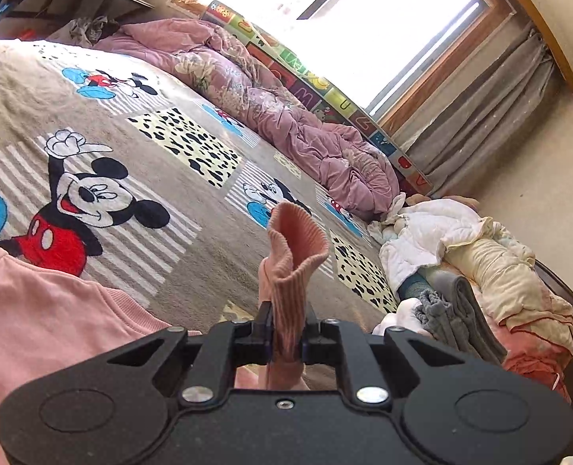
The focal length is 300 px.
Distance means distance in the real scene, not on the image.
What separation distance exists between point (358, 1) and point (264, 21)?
570mm

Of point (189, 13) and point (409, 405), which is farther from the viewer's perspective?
point (189, 13)

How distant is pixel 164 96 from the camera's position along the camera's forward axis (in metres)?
0.795

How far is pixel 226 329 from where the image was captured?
9.8cm

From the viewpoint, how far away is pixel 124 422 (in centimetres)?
4.6

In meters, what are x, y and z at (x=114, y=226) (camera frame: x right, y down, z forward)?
(-0.211, -0.009, 0.319)

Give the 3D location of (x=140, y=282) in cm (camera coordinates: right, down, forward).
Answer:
(-16.0, 5.4, 29.5)

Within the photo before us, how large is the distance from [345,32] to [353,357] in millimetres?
1823

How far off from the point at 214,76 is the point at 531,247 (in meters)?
1.738

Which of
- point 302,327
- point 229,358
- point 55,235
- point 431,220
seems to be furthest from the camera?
point 431,220

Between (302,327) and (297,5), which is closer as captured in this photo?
(302,327)

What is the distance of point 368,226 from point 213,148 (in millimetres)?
801

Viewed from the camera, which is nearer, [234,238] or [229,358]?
[229,358]

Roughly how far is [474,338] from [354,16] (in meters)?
1.736

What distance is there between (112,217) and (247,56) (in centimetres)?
129.4

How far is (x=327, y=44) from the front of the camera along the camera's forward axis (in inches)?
56.81

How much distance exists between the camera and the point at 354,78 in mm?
1543

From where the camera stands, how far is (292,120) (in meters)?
1.271

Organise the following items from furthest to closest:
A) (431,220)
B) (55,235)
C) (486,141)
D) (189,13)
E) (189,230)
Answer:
(486,141)
(189,13)
(431,220)
(189,230)
(55,235)

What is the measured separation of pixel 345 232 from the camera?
1.011m

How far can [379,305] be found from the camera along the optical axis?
2.408 feet

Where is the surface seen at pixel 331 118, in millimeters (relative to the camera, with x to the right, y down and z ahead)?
(251, -635, 1541)

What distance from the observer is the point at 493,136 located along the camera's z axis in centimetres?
146.1
